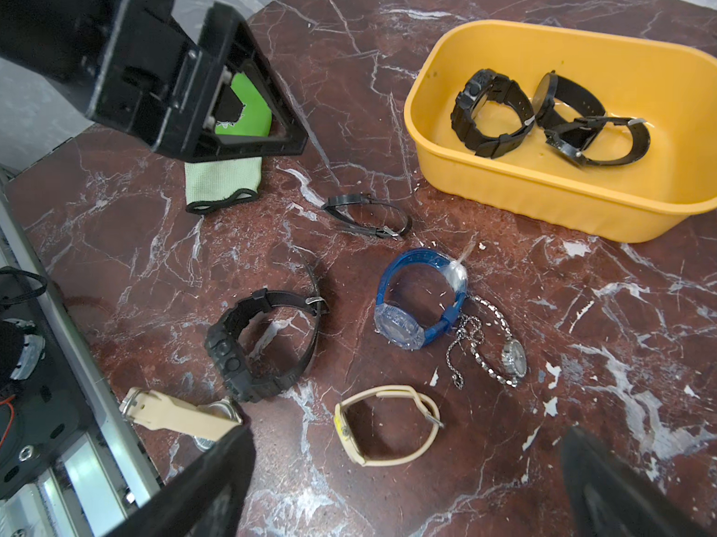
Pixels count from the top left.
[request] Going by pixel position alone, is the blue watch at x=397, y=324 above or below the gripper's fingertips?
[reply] above
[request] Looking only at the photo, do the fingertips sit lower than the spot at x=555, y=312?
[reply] yes
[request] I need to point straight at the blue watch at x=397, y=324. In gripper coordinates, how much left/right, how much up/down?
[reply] left: 0.006 m, down: 0.046 m
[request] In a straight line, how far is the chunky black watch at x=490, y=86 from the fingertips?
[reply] 0.306 m
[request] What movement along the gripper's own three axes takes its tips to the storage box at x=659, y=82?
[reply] right: 0.226 m, up: 0.098 m, forward: 0.257 m
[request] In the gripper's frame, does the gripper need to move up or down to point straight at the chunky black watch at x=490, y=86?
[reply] up
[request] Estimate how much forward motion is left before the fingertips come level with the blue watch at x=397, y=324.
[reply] 0.115 m
